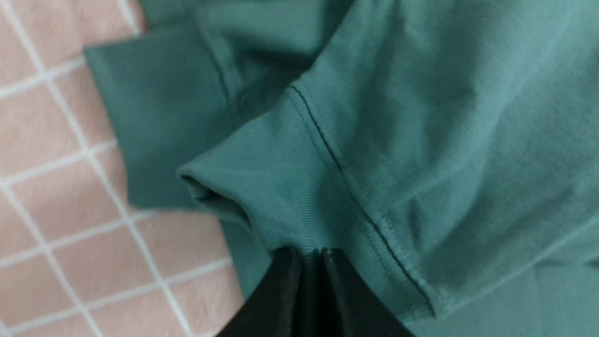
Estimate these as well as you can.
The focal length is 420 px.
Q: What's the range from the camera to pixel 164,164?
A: I'd say 18.8 cm.
